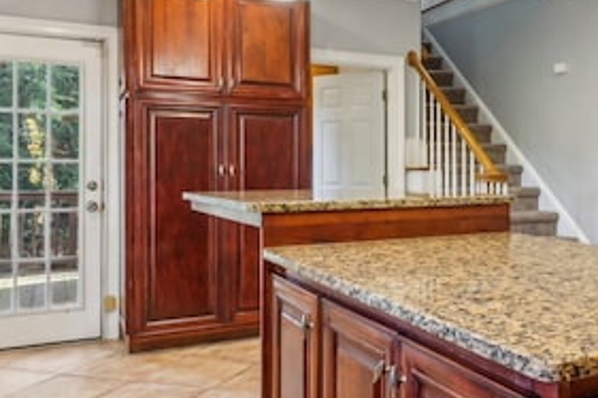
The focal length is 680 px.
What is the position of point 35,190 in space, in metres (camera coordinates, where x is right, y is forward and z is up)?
(-1.58, 4.64, 0.06)

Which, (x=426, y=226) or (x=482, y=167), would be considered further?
(x=482, y=167)

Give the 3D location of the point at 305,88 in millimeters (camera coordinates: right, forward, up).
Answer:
(67, 4649, 746)

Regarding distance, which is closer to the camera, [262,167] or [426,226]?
[426,226]

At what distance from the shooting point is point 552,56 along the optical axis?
528 centimetres

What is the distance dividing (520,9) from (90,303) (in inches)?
161

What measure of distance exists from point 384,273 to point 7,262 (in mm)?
3630

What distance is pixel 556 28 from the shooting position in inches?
206

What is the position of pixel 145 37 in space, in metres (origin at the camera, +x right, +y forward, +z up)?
(-0.87, 4.30, 0.96)

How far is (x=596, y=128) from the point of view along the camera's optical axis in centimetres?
481

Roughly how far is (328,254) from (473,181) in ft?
10.8

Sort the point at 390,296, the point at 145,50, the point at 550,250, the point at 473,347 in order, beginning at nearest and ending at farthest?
1. the point at 473,347
2. the point at 390,296
3. the point at 550,250
4. the point at 145,50

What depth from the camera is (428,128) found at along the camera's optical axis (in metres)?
5.48

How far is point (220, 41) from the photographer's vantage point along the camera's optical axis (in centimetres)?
445

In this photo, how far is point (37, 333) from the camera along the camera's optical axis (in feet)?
15.4

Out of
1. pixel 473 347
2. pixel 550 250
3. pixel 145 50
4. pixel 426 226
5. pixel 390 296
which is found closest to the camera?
pixel 473 347

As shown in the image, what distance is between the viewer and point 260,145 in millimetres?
4566

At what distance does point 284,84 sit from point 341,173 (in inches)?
51.4

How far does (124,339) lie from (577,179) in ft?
11.3

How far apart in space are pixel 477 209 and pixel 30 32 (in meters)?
3.33

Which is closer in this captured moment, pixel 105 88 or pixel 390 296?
pixel 390 296

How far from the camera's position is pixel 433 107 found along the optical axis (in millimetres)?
5458

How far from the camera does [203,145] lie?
14.6 feet
